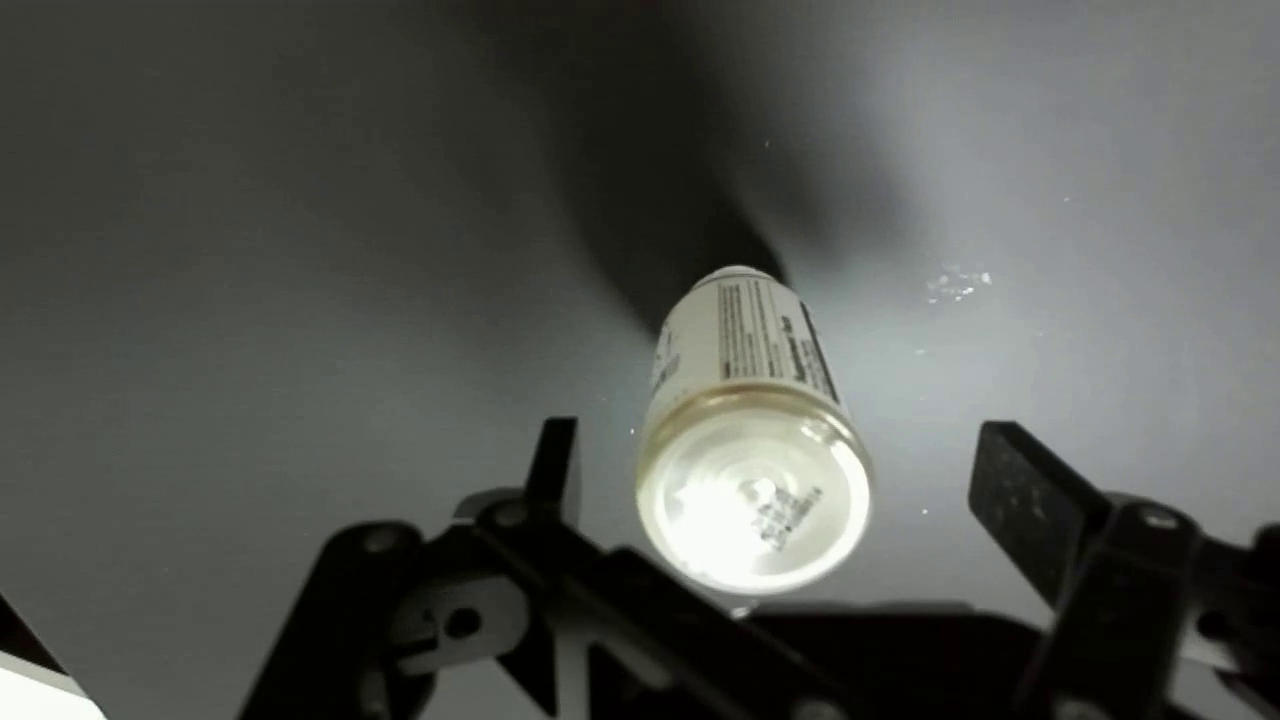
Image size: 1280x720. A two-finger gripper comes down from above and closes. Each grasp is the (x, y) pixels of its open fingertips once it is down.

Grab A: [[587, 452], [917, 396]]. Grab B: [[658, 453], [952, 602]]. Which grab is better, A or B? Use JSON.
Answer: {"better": "A", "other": "finger_hits_object"}

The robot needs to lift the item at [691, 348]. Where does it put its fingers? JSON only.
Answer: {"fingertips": [[605, 440], [898, 415]]}

